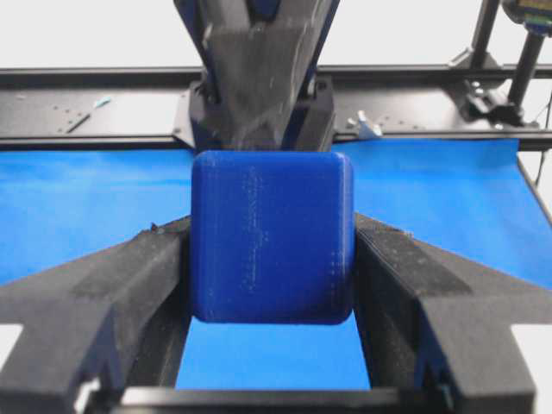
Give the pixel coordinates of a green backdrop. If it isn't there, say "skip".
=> skip
